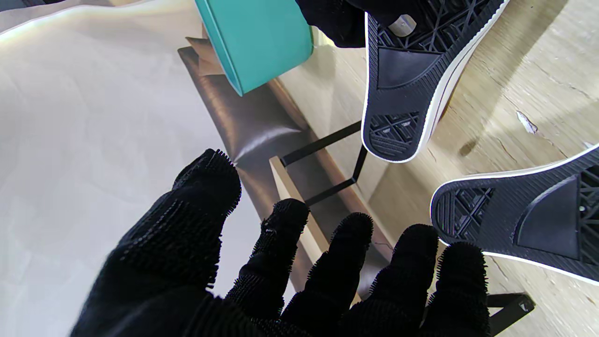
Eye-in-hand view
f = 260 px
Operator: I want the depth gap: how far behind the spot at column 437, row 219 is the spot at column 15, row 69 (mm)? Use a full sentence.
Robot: Along the viewing axis, the spot at column 15, row 69 lies beyond the spot at column 437, row 219 by 352 millimetres.
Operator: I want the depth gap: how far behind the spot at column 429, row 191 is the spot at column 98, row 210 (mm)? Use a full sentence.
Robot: Along the viewing axis, the spot at column 98, row 210 lies beyond the spot at column 429, row 191 by 193 millimetres.
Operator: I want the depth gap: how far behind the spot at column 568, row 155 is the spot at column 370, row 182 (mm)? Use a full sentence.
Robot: Along the viewing axis, the spot at column 370, row 182 lies beyond the spot at column 568, row 155 by 294 millimetres.
